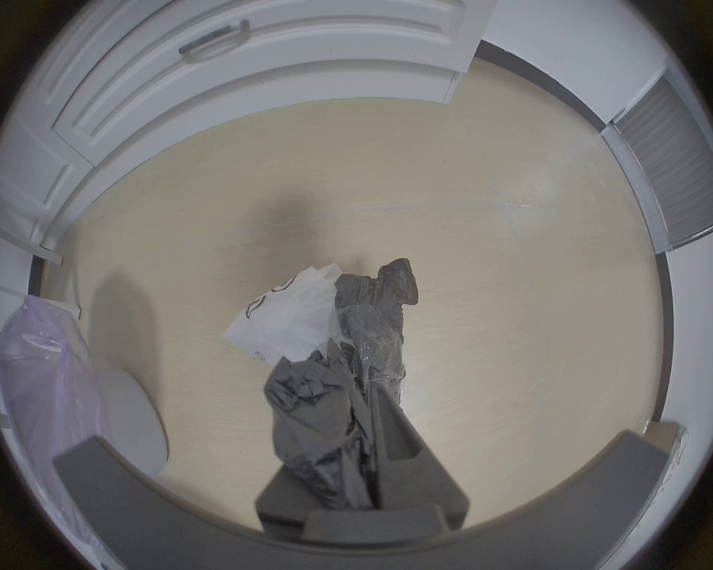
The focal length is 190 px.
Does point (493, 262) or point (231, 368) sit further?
point (493, 262)

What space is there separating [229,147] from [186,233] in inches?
6.45

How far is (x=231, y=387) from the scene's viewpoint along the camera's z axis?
18.2 cm

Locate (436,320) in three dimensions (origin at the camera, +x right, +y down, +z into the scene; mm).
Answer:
(90, 39, 205)

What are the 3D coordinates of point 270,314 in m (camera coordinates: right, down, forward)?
(-0.054, 0.018, 0.113)

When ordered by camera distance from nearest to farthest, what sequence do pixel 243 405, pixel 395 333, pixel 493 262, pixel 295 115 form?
pixel 395 333 < pixel 243 405 < pixel 493 262 < pixel 295 115

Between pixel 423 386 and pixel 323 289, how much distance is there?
162 millimetres

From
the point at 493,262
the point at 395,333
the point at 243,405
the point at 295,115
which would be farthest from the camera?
the point at 295,115

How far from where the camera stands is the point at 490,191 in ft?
0.801

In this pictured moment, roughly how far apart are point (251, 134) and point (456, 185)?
0.342 meters

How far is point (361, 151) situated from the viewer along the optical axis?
24.5 cm

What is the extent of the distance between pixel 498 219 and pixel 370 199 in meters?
0.191

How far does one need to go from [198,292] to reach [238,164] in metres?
0.197

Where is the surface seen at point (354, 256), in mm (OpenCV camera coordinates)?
(-2, -33, 215)

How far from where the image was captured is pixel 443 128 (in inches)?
10.48

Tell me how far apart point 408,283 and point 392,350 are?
3.9cm

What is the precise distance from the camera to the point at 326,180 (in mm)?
233

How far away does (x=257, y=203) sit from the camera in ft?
0.734

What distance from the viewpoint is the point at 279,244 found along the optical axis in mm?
215

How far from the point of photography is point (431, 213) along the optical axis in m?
0.230

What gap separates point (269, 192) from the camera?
0.227m

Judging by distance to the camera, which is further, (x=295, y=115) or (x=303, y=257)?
(x=295, y=115)
